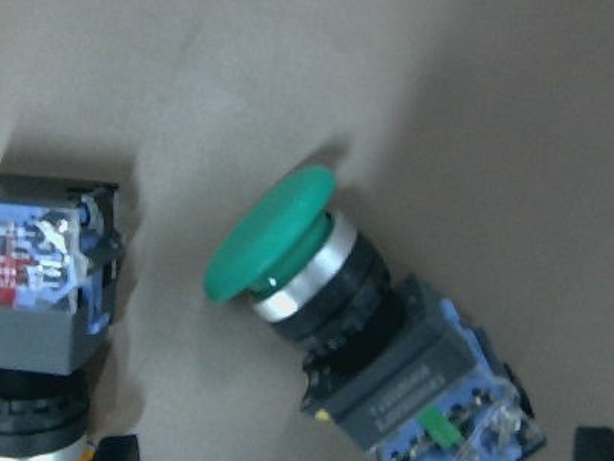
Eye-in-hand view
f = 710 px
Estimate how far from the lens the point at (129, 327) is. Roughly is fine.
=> About 19cm.
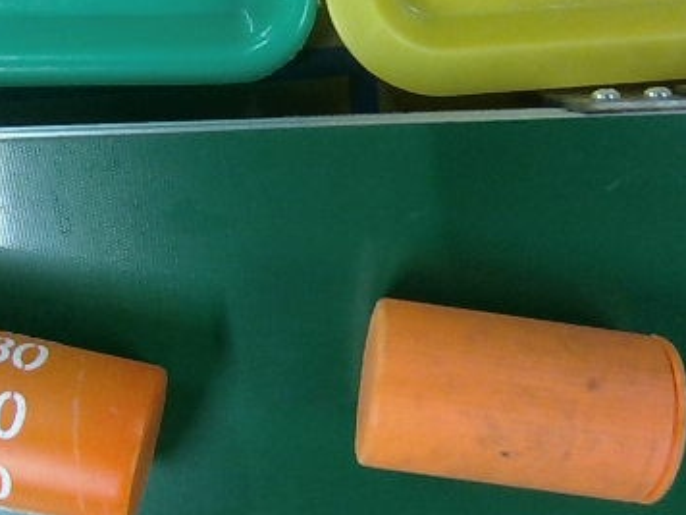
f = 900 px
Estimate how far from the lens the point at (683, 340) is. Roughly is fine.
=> About 26cm.
